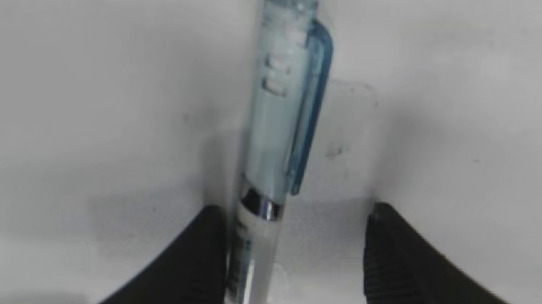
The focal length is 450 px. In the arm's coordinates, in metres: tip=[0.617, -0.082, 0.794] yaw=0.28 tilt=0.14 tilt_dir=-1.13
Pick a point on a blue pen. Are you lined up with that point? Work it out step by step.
Blue pen: pixel (295, 50)
Spot straight below the gripper: (291, 217)
Offset right in the picture ≈ 0.000 m
Offset up in the picture ≈ 0.049 m
Picture right, in the arm's axes = (cos(yaw), sin(yaw)) = (cos(0.28), sin(0.28)) = (0.961, 0.276)
Picture up, in the arm's axes = (-sin(yaw), cos(yaw)) = (-0.276, 0.961)
Move = offset right × picture right + offset up × picture up = 0.000 × (0.961, 0.276) + 0.049 × (-0.276, 0.961) = (-0.014, 0.047) m
Target = tip + move = (0.617, -0.082) + (-0.014, 0.047) = (0.603, -0.035) m
Length of the move = √((-0.014)² + 0.047²) = 0.049 m
Lined up (within 0.02 m)? 0.049 ≥ 0.02, so no
